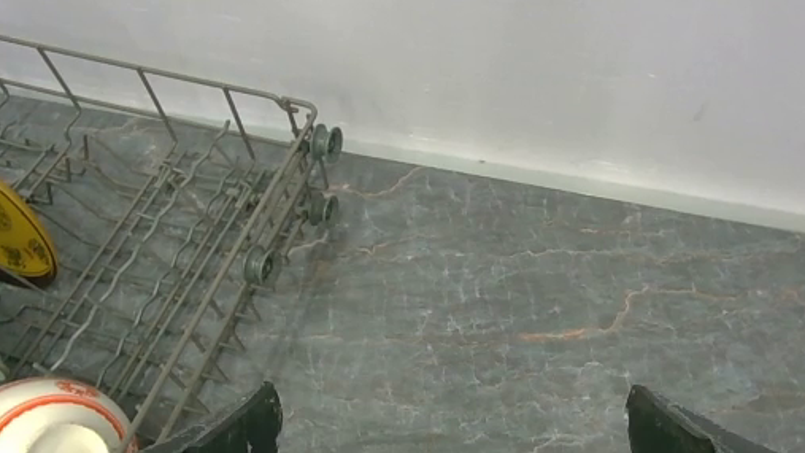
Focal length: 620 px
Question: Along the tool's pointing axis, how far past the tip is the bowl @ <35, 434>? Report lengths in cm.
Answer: 10.6

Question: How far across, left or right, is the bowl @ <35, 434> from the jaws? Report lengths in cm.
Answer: left 25.1

